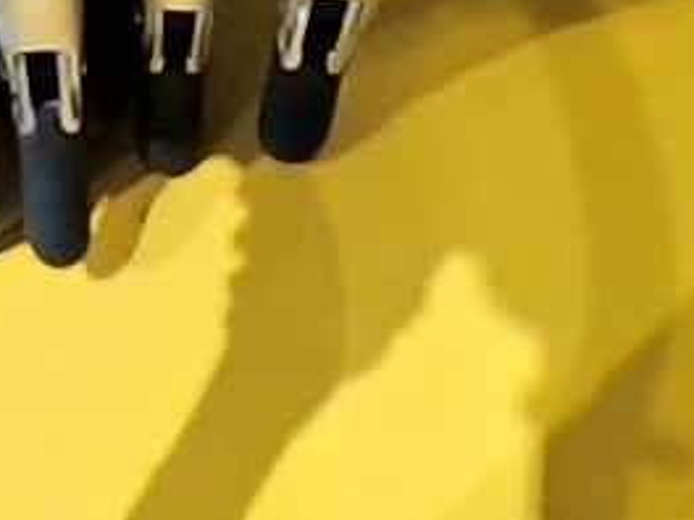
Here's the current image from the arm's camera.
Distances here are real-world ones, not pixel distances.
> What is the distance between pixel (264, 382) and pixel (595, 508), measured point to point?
55 mm
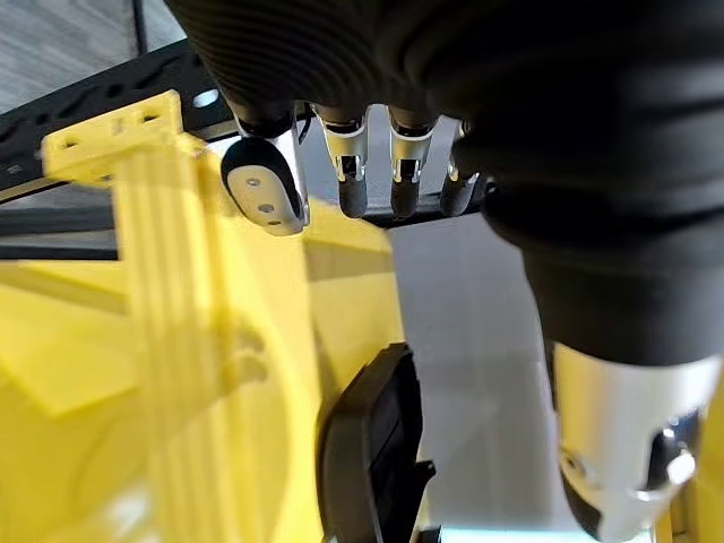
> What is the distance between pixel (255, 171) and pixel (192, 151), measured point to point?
90 mm
